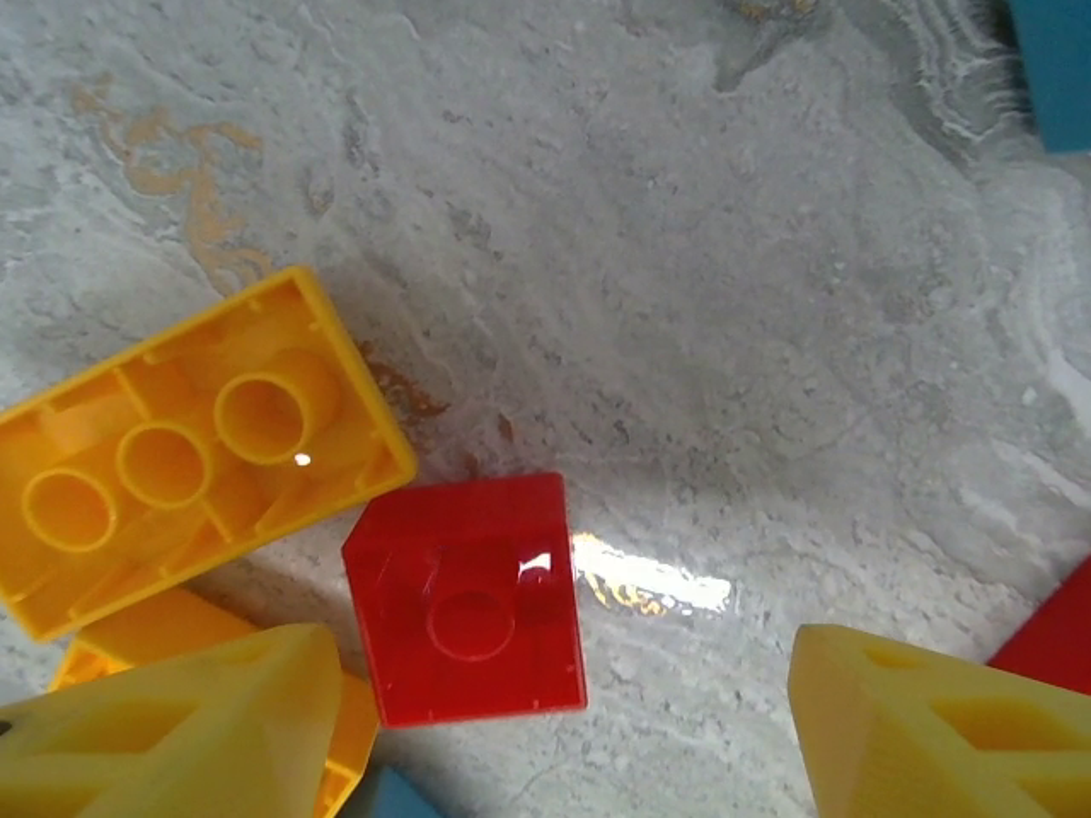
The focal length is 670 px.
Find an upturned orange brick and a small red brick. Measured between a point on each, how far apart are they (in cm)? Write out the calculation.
Upturned orange brick: at (179, 450), depth ≈ 9.4 cm
Small red brick: at (473, 597), depth ≈ 9.6 cm
Offset across the image ≈ 4.6 cm
Depth offset = 9.6 − 9.4 = 0.2 cm
Straight-line distance = √(offset across the image² + depth offset²) = √(4.6² + 0.2²) = 4.6 cm
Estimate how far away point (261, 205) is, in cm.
10.2
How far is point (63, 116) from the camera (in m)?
0.098
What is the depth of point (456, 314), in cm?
10.7
